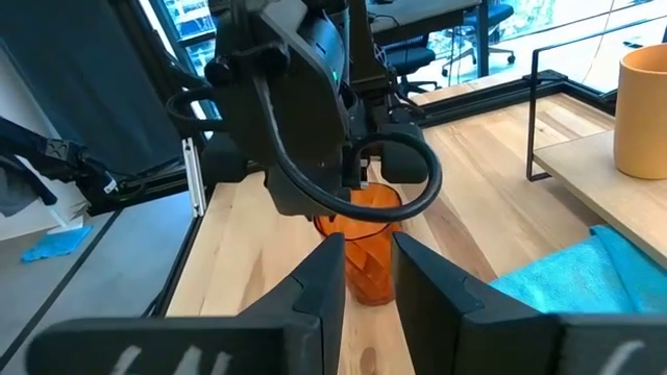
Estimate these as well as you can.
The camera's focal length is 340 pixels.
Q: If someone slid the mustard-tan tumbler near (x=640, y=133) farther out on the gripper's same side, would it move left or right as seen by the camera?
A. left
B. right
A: B
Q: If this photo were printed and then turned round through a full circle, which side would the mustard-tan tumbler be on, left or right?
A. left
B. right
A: B
